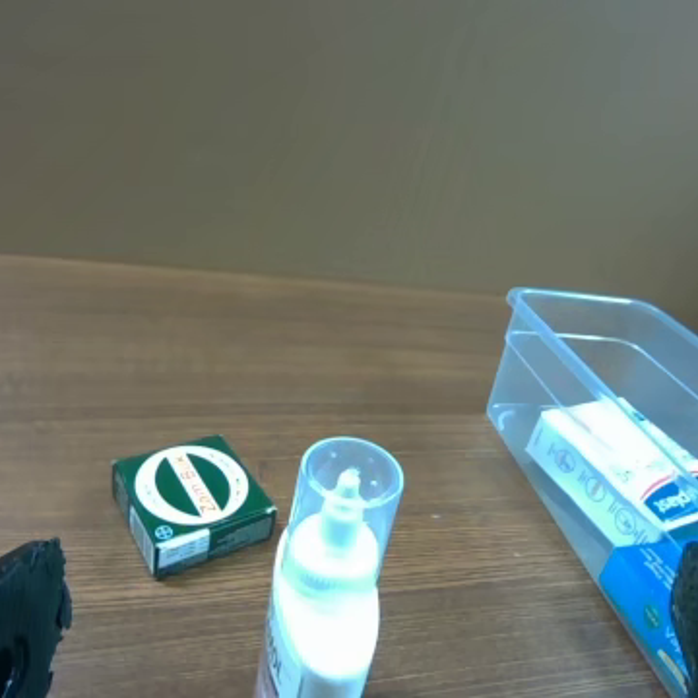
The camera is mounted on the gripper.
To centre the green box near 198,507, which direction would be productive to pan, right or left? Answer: left
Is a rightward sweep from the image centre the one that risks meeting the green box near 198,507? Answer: no
